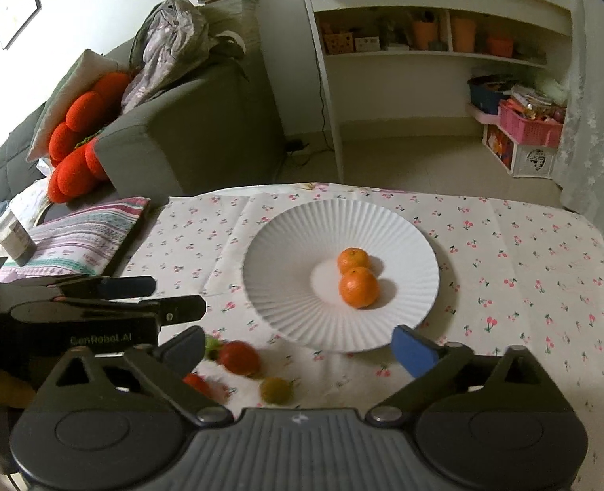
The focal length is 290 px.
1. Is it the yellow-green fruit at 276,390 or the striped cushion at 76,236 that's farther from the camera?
The striped cushion.
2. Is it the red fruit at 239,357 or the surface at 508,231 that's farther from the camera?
The surface at 508,231.
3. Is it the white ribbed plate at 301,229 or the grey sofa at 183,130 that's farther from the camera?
The grey sofa.
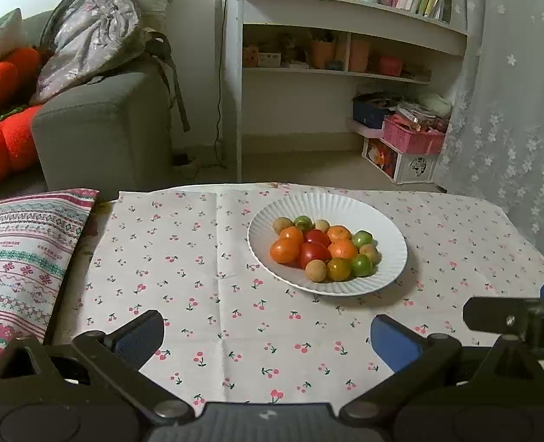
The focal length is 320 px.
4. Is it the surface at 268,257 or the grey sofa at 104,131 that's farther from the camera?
The grey sofa at 104,131.
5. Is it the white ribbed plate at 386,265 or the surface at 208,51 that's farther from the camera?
The surface at 208,51.
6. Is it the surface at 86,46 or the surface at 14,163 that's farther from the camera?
The surface at 86,46.
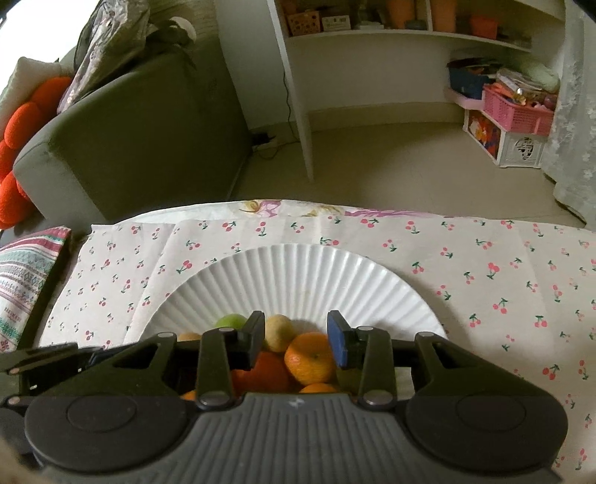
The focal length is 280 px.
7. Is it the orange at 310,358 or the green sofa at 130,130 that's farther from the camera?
The green sofa.
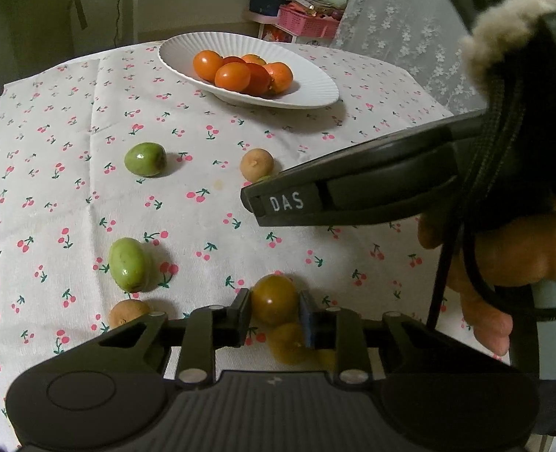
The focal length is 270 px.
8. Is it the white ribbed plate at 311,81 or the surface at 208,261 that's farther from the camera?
The white ribbed plate at 311,81.
